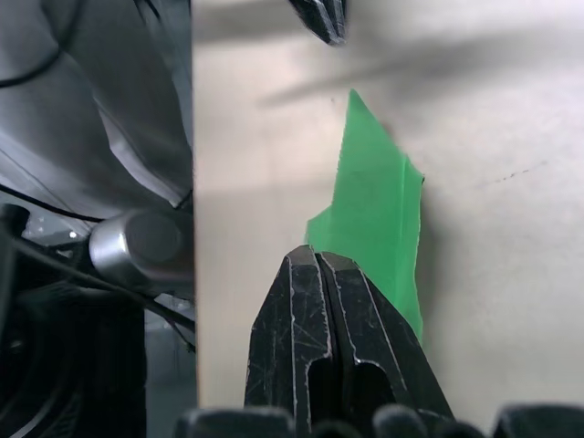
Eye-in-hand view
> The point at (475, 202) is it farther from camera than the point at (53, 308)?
No.
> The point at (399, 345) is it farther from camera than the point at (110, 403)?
No.
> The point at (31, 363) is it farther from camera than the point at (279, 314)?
Yes.
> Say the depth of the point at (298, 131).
214 mm.
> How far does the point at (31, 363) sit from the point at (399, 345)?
282 mm.
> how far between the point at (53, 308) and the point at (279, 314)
278 mm.
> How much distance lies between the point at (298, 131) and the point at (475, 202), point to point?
105 mm.
